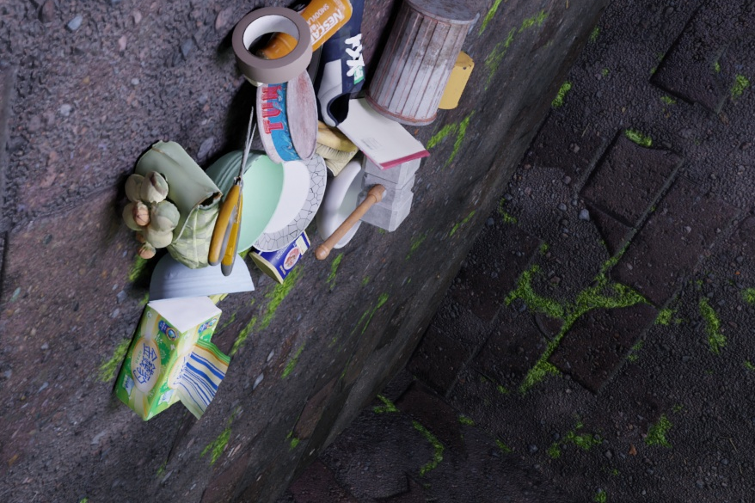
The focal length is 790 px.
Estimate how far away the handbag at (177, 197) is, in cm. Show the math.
Opposite edges: (175, 142), (176, 260)
Real size: about 14.6 cm
Size in pixels = sqrt((176 - 175)^2 + (260 - 142)^2) = 118 px
Depth = focal length * real size / size in pixels = 790 * 14.6 / 118 = 97.7 cm
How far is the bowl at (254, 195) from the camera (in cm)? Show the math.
Opposite edges: (239, 150), (239, 252)
Real size: about 14.2 cm
Size in pixels = 252 - 150 = 102 px
Depth = focal length * real size / size in pixels = 790 * 14.2 / 102 = 110.0 cm
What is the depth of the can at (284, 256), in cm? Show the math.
Opposite edges: (304, 231), (269, 276)
Real size: about 10.2 cm
Size in pixels = sqrt((304 - 269)^2 + (276 - 231)^2) = 57 px
Depth = focal length * real size / size in pixels = 790 * 10.2 / 57 = 141.4 cm
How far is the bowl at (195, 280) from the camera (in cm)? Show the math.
Opposite edges: (149, 283), (251, 277)
Real size: about 14.5 cm
Size in pixels = sqrt((251 - 149)^2 + (283 - 277)^2) = 102 px
Depth = focal length * real size / size in pixels = 790 * 14.5 / 102 = 112.3 cm
